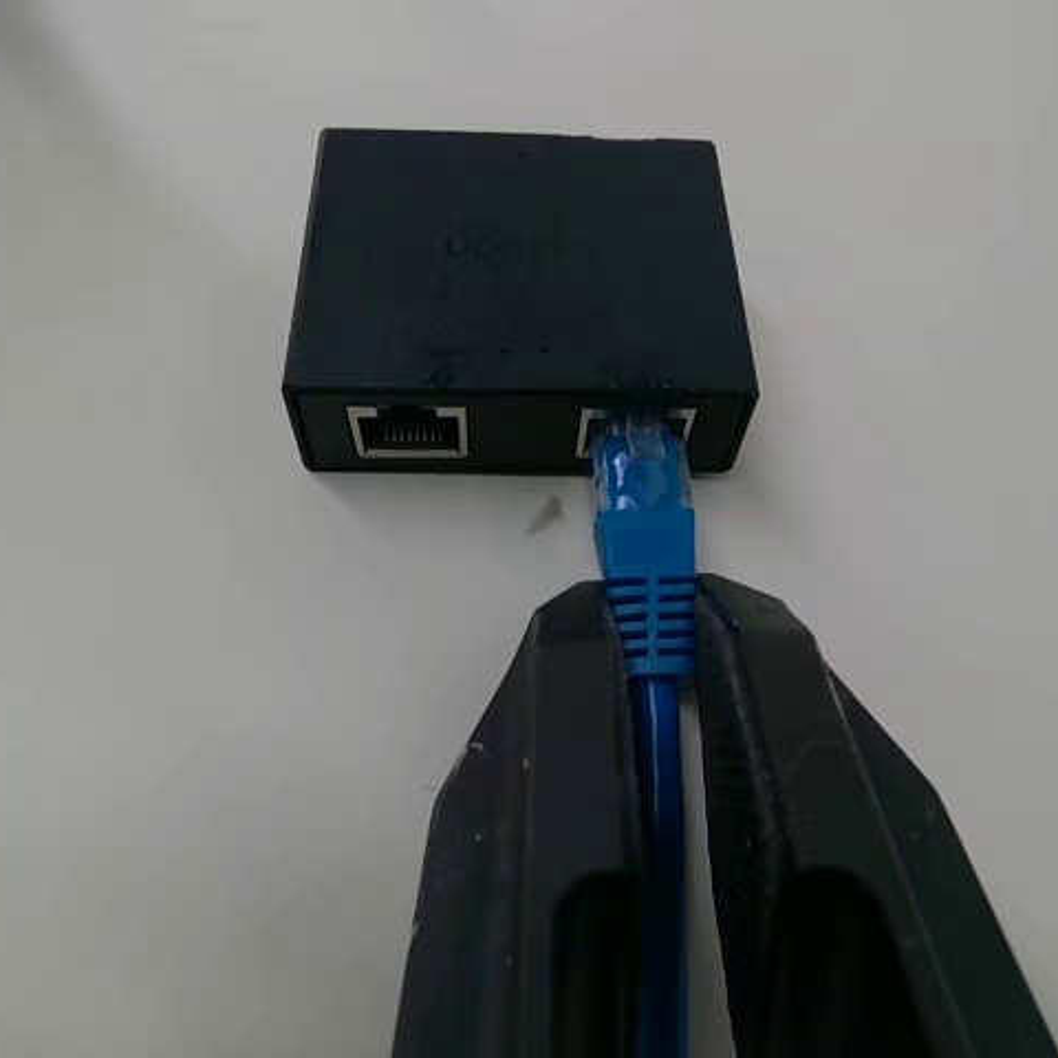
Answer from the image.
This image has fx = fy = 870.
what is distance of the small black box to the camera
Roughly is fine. 10 centimeters
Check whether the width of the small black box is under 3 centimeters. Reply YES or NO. NO
